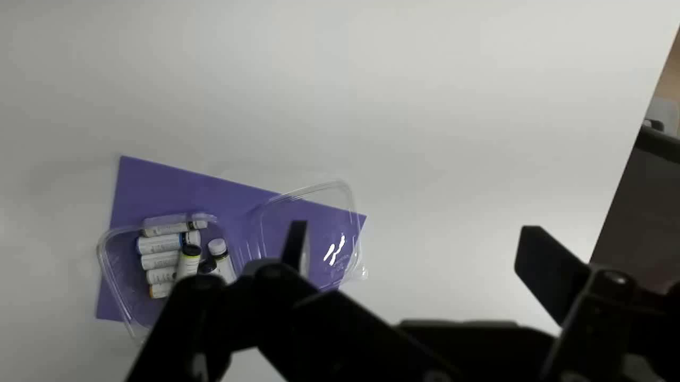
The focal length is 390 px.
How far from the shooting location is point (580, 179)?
0.597m

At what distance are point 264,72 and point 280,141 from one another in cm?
8.5

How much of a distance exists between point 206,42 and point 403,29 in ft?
0.738

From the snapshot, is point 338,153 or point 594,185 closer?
point 338,153

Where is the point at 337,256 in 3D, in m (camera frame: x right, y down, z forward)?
(-0.007, 0.095, 0.582)

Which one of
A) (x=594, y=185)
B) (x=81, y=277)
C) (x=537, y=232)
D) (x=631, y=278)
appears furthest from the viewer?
(x=594, y=185)

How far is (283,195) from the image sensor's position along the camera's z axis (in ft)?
1.719

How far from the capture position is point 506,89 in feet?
1.685

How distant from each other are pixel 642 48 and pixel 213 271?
2.103ft

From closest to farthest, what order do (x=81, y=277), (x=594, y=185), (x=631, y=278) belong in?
(x=631, y=278) < (x=81, y=277) < (x=594, y=185)

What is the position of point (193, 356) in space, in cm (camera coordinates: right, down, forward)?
(-3.1, 3.5, 8.2)

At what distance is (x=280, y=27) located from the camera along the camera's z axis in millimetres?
437

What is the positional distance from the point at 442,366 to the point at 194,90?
1.472 feet

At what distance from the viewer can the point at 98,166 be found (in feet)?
1.536

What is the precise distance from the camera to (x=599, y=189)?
2.005ft

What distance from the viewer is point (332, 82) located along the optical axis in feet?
1.549

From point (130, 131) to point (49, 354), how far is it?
37.4 cm

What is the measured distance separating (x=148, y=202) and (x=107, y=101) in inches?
5.15

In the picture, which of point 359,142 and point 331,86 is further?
point 359,142

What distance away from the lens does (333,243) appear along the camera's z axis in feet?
1.871

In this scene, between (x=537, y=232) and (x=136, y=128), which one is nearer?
(x=537, y=232)

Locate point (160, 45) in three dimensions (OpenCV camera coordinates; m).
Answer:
(-0.198, -0.161, 0.425)

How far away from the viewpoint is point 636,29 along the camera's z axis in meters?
0.508
